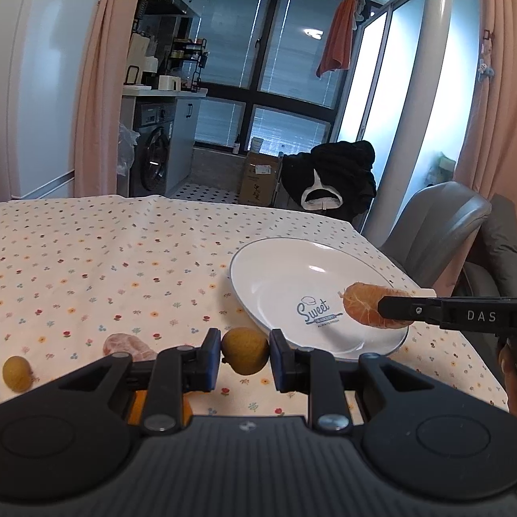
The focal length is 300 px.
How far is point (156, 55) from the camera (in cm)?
212.7
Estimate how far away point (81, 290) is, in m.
0.28
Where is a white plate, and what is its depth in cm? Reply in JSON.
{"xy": [286, 282], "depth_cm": 35.4}
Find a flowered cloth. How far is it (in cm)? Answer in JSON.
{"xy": [41, 280], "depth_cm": 27.0}
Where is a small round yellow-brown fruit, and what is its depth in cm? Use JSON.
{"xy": [16, 370], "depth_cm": 16.0}
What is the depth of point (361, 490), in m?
0.04
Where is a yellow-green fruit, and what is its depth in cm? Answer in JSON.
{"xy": [244, 347], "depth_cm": 13.1}
